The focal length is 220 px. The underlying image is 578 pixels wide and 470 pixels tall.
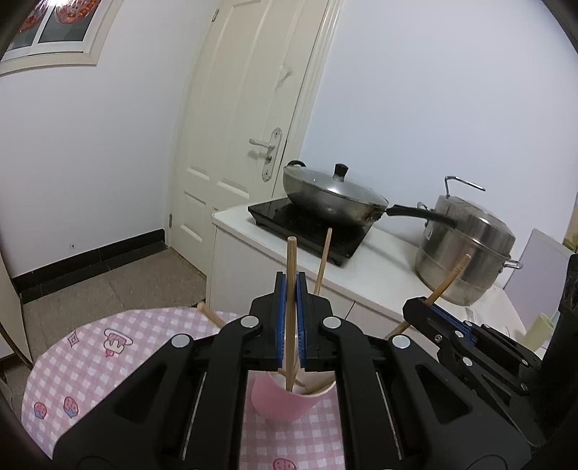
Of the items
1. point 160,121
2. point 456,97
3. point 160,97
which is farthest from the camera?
point 160,121

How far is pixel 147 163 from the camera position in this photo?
124.2 centimetres

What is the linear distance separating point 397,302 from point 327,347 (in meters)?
0.410

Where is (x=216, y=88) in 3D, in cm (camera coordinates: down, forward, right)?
(-77.5, 106.5, -42.7)

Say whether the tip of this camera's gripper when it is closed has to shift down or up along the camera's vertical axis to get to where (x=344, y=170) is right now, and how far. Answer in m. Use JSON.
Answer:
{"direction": "up", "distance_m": 0.183}

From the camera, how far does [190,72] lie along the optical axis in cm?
112.6

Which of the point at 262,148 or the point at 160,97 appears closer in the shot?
the point at 262,148

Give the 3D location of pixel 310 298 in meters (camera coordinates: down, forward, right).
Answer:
(0.033, 0.094, 0.009)

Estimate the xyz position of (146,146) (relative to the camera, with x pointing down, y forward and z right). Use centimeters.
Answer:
(-49.7, 117.9, -94.3)

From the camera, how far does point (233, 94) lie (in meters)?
1.018

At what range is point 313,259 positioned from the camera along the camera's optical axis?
18.99 inches

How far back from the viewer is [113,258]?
120.6cm

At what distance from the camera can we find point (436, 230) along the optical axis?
18.93 inches

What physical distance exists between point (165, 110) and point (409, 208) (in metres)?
1.489

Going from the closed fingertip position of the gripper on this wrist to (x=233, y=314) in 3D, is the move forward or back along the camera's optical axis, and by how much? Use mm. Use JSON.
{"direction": "forward", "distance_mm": 231}

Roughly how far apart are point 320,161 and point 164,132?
1100 millimetres

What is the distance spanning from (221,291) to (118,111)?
1.214m

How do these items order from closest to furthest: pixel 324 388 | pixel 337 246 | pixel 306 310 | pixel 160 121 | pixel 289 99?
pixel 306 310, pixel 324 388, pixel 337 246, pixel 289 99, pixel 160 121

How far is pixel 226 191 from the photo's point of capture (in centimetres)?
117.1

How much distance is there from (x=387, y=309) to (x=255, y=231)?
34.2 centimetres

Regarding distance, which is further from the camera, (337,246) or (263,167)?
(263,167)

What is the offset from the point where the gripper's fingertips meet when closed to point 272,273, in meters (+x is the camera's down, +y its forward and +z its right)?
(0.076, 0.358, -0.039)

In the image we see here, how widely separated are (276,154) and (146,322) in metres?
0.849

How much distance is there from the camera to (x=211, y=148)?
1.167 m

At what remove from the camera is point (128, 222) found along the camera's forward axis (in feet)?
4.169

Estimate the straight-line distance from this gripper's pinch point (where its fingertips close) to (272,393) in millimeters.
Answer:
137

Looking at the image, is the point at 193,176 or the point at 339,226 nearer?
the point at 339,226
